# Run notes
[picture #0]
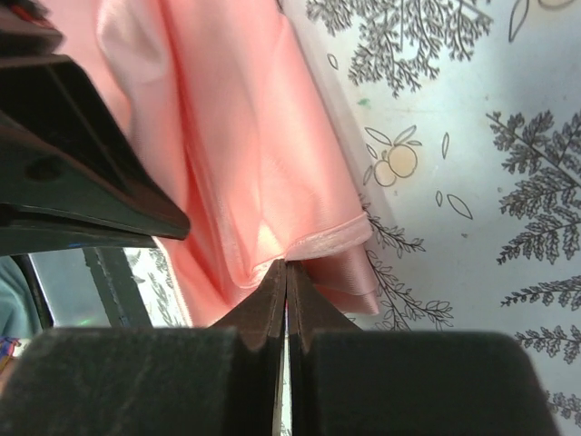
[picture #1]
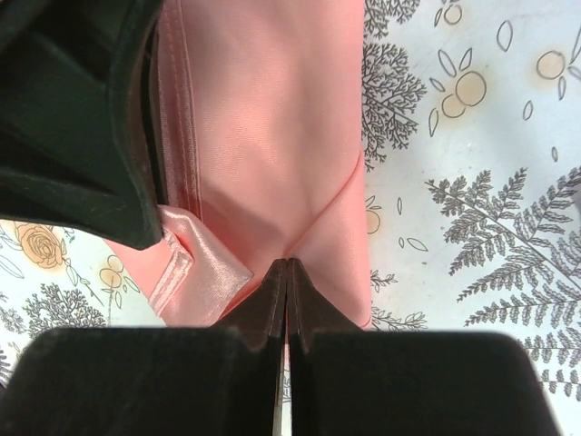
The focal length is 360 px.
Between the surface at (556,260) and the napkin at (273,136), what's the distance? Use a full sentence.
As the crow flies, the surface at (556,260) to the napkin at (273,136) is 11.8 cm.

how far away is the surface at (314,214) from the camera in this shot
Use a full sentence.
The estimated depth of the surface at (314,214) from the camera is 14.2 cm.

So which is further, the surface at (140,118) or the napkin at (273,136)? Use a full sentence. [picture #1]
Between the napkin at (273,136) and the surface at (140,118), the one that lies farther from the camera is the napkin at (273,136).

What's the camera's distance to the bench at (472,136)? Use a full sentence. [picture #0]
The distance from the camera to the bench at (472,136) is 9.6 cm.

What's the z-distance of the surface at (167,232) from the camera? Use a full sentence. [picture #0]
The surface at (167,232) lies at roughly 14.7 cm from the camera.

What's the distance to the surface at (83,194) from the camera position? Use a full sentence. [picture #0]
From where the picture was taken, the surface at (83,194) is about 10.4 cm away.

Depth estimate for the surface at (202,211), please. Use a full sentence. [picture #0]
The photo places the surface at (202,211) at a depth of 16.9 cm.

